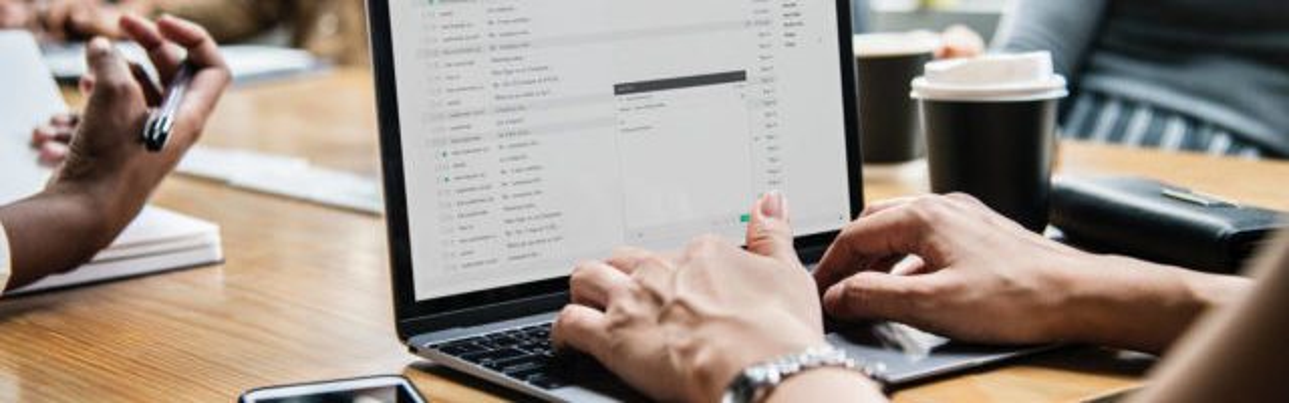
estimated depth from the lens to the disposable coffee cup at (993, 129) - 1.52 m.
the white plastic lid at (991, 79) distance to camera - 1.51 m.
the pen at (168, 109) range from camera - 1.59 m.
